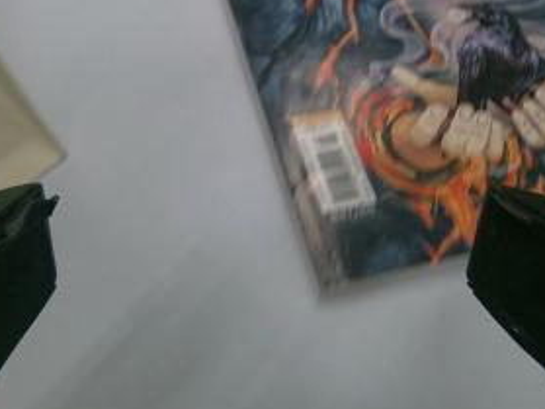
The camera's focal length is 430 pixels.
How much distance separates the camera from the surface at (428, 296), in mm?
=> 147mm
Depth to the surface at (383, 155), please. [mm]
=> 162mm
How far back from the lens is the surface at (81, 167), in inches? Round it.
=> 6in
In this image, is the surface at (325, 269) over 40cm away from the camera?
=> no
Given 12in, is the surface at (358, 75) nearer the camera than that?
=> yes
